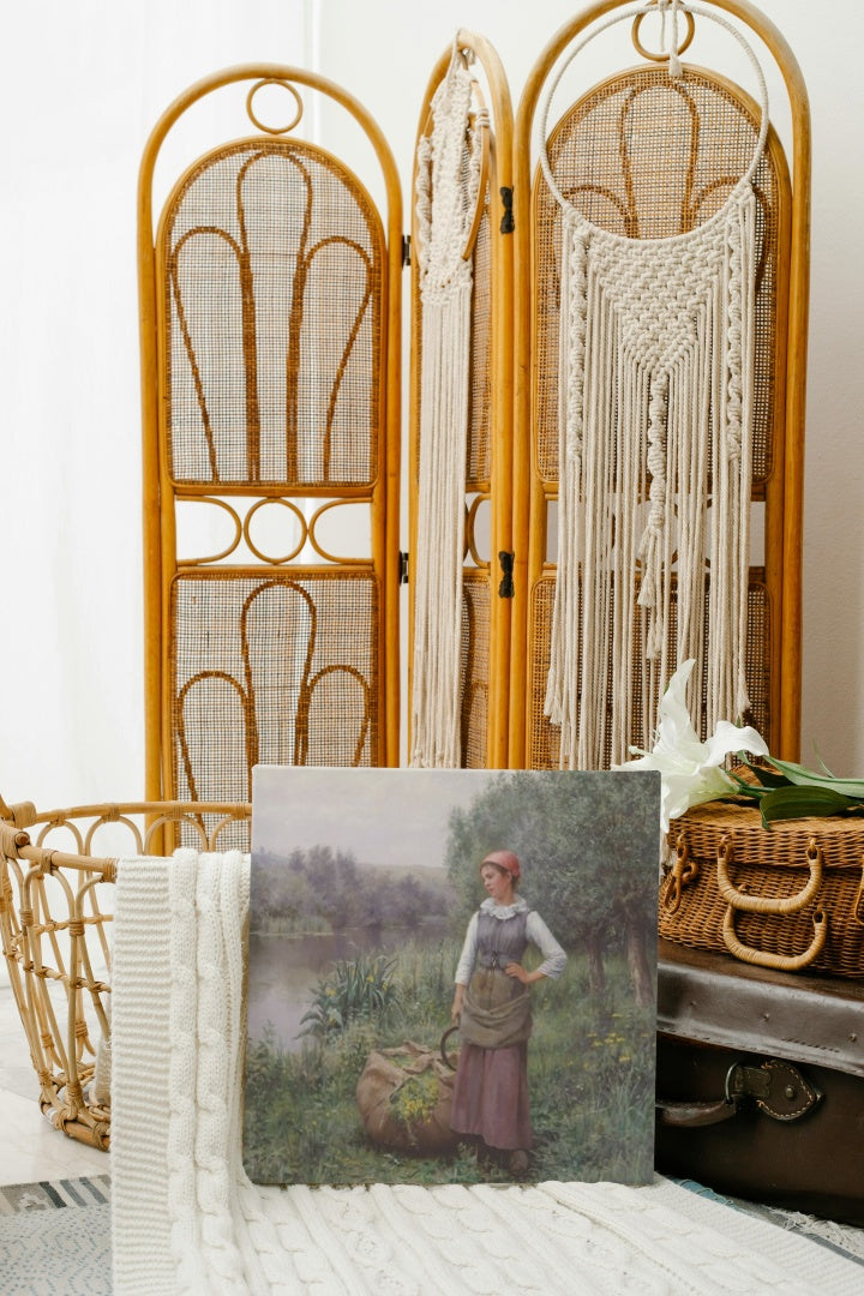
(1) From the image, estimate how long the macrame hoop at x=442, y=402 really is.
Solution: 3.8 feet
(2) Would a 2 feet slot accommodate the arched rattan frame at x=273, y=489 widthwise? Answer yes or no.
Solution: yes
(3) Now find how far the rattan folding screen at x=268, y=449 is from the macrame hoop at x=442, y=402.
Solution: 1.0 feet
